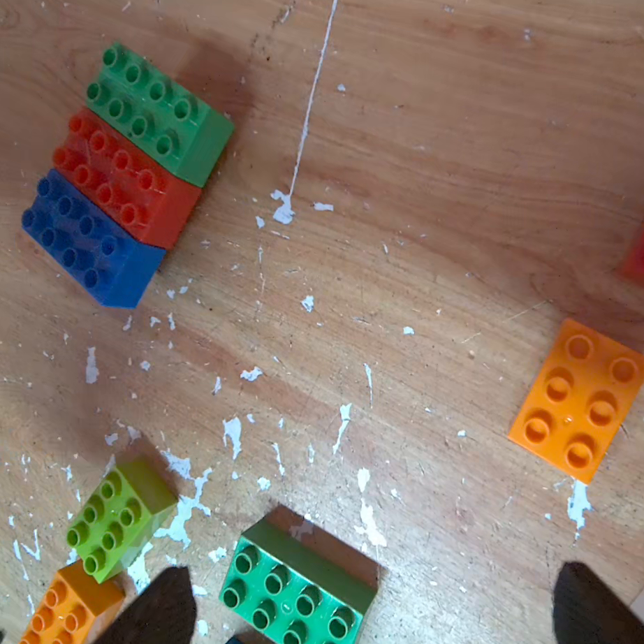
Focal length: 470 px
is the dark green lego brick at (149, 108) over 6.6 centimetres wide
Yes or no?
no
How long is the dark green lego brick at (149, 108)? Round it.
7 centimetres
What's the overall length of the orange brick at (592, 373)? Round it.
5 centimetres
